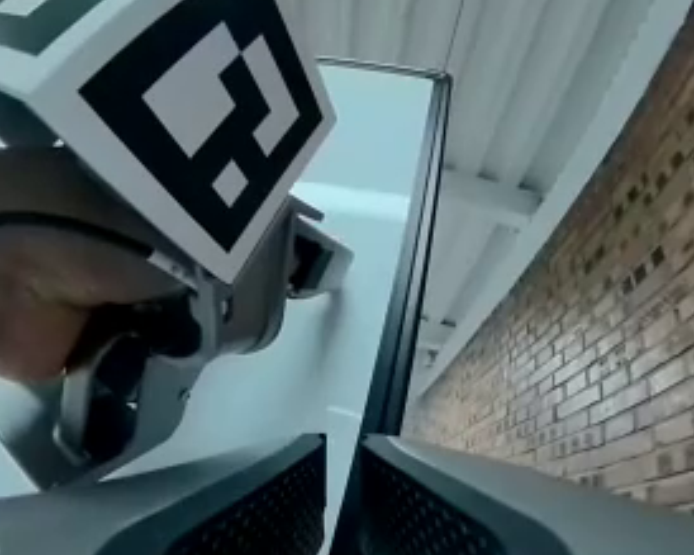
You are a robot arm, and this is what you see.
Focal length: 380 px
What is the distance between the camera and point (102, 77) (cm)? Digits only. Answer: 6.4
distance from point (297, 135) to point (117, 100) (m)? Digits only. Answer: 0.054
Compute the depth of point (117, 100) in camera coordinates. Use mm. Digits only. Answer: 68
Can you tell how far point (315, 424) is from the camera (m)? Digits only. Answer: 0.193
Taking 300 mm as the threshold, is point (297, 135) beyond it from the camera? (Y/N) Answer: N
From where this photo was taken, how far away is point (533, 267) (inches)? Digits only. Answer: 62.7
